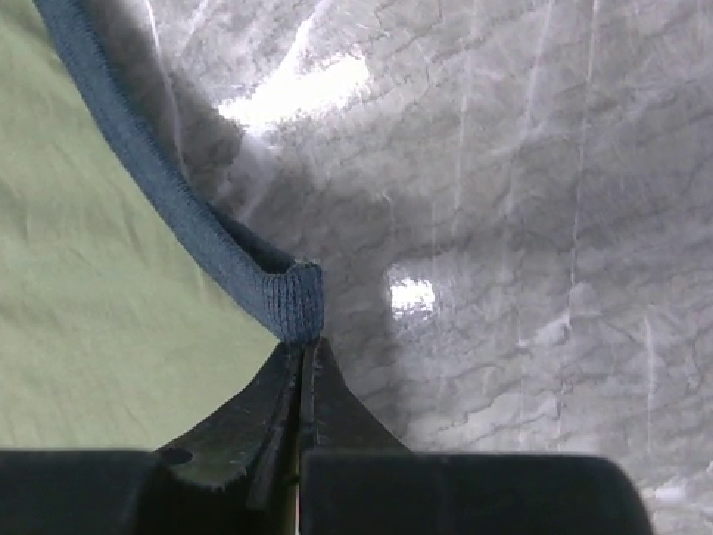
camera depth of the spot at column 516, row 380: 18.4 cm.
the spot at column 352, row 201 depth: 17.5 cm.
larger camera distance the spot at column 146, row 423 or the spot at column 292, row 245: The spot at column 146, row 423.
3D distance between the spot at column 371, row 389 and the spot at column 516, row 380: 4.7 cm.
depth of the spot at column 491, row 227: 16.8 cm.
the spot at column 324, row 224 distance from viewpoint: 18.0 cm.
